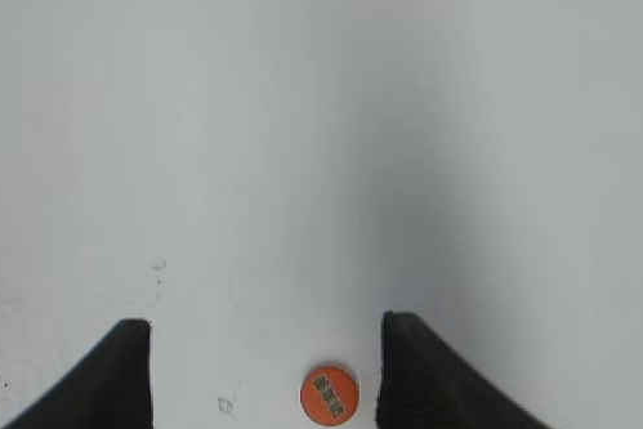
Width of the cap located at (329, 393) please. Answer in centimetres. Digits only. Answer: 2.9
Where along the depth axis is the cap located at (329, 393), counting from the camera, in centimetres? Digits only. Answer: 31.3
